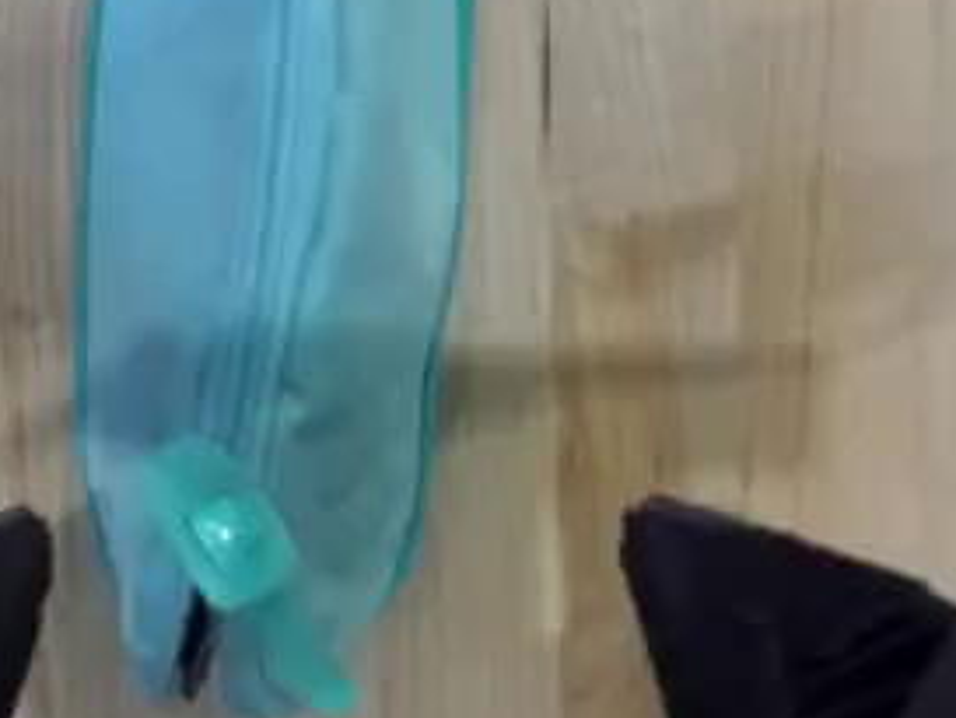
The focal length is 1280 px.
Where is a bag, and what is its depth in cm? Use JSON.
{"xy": [285, 12], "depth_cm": 21.2}
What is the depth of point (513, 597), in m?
0.323
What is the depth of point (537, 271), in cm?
31.1
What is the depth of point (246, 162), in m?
0.219
